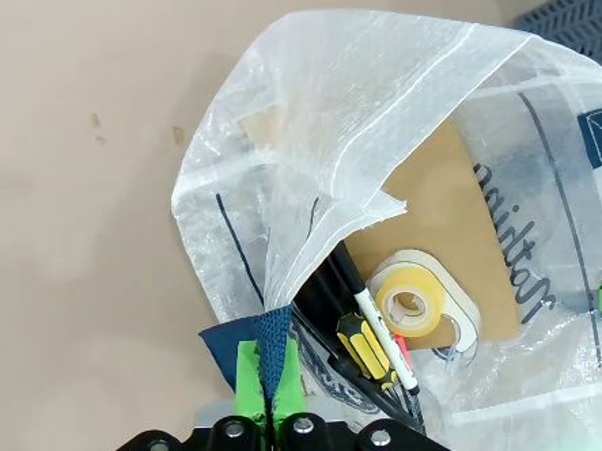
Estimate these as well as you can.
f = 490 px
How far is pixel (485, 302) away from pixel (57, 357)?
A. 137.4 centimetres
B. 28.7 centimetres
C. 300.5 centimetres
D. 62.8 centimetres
B
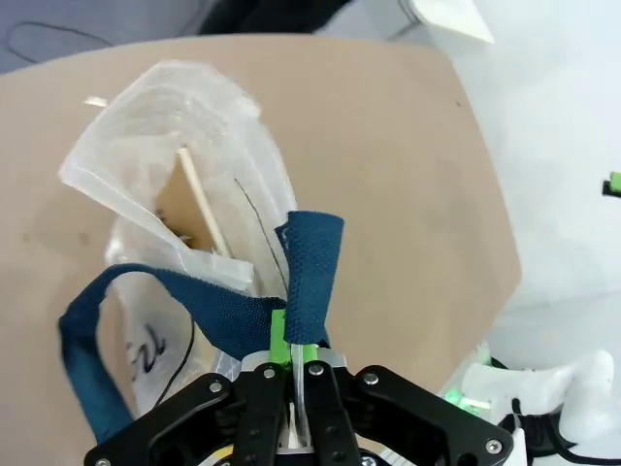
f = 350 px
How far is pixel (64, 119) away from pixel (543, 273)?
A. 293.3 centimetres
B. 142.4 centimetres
B
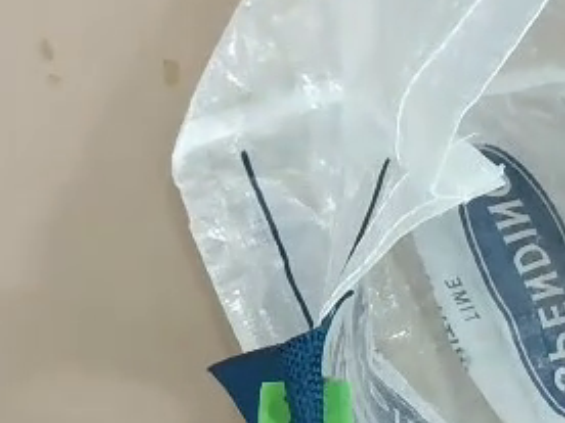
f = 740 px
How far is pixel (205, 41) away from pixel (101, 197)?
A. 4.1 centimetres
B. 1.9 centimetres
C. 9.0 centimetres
C
